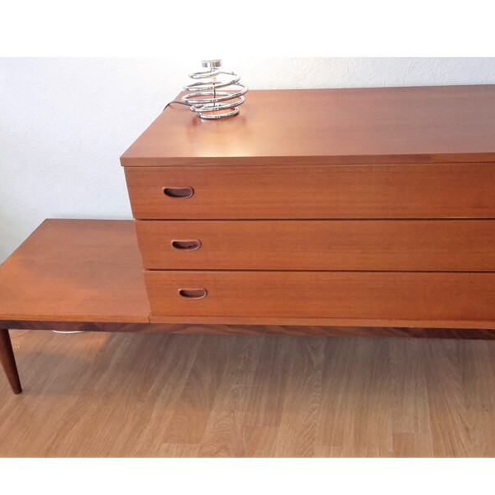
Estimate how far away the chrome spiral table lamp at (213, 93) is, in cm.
182.6
